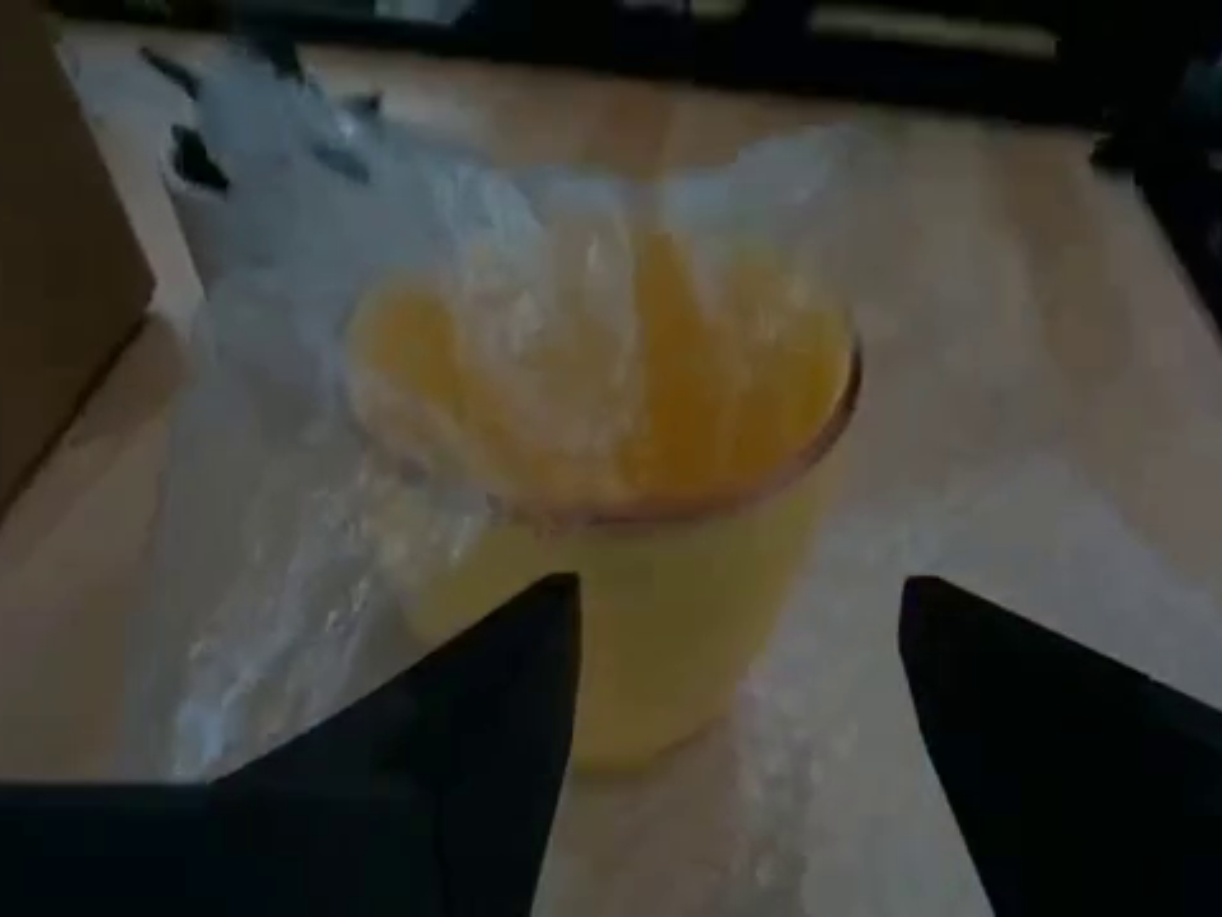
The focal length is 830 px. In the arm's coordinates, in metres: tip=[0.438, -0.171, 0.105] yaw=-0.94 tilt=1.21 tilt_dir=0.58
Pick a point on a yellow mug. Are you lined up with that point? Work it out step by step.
Yellow mug: at (617, 523)
Spot straight below the gripper: (658, 905)
Error right in the image ≈ -0.018 m
Error up in the image ≈ 0.008 m
Image right, in the arm's axes = (cos(yaw), sin(yaw)) = (cos(-0.94), sin(-0.94)) = (0.590, -0.808)
Image up, in the arm's axes = (-sin(yaw), cos(yaw)) = (0.808, 0.590)
Move = error right × image right + error up × image up = -0.018 × (0.590, -0.808) + 0.008 × (0.808, 0.590) = (-0.004, 0.019) m
New position = tip + move = (0.438, -0.171) + (-0.004, 0.019) = (0.434, -0.152) m
Length of the move = √((-0.004)² + 0.019²) = 0.019 m
Lined up (within 0.02 m)? 0.019 < 0.02, so yes
